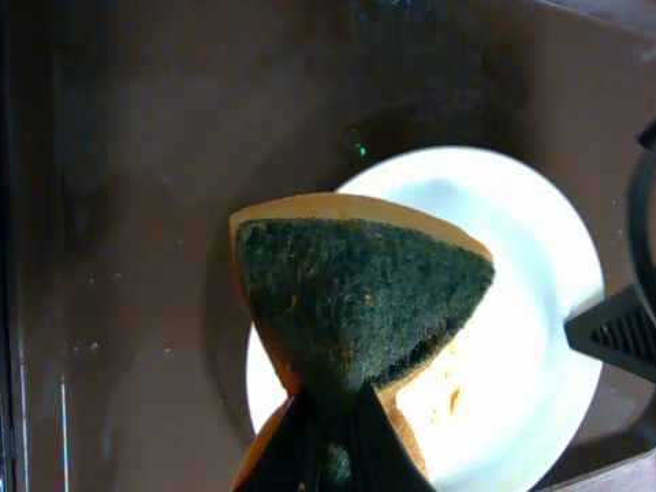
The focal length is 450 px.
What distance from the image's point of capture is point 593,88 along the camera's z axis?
0.27 m

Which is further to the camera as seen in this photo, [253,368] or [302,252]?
[253,368]

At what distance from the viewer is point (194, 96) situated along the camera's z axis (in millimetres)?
179

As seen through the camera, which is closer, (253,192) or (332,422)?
(332,422)

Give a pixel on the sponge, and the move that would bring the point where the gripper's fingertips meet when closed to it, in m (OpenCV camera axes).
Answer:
(358, 308), offset (0.004, -0.022, -0.011)

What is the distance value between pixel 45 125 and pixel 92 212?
3.4cm

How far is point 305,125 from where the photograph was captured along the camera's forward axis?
19.8cm

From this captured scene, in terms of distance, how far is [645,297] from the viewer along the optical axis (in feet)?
0.63

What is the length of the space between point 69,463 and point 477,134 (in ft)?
0.79

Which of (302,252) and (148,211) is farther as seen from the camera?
(148,211)

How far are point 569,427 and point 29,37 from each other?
1.055 feet

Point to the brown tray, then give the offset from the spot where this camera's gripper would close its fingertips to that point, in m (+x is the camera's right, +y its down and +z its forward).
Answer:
(146, 205), offset (-0.072, -0.050, 0.080)

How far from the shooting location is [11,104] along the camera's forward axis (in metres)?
0.15

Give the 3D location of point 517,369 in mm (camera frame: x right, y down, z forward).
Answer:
(110, 72, 254)

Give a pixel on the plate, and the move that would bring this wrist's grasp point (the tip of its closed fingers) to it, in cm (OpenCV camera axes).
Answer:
[517,274], offset (10.5, -1.8, 15.1)

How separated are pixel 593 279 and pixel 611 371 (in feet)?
0.32

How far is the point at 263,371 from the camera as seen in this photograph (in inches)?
7.45

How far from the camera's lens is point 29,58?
0.15 m

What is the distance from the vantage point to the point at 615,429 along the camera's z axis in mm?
313

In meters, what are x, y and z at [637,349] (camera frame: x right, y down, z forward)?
(0.149, 0.050, 0.208)
